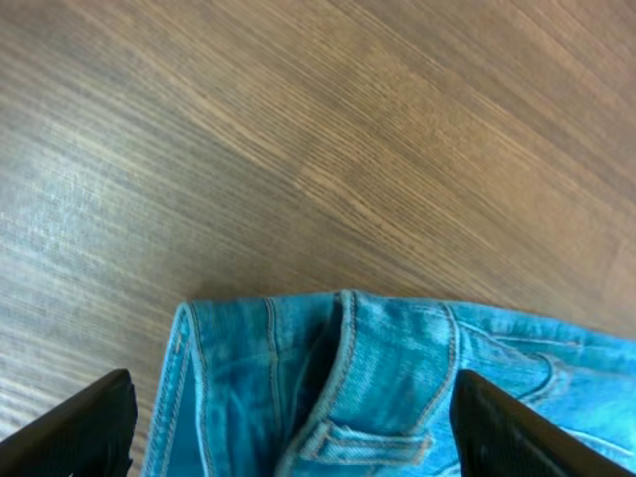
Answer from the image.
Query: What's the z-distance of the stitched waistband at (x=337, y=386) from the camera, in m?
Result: 0.212
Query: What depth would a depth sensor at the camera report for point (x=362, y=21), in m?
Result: 0.240
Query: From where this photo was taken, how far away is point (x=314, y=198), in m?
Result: 0.222
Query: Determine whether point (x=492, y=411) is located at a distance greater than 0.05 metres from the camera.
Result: yes
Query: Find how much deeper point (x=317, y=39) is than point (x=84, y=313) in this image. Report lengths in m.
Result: 0.052
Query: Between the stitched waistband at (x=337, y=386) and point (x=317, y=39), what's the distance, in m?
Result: 0.180
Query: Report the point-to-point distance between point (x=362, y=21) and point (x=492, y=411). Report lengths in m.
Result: 0.222
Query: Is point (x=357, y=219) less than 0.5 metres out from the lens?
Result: yes
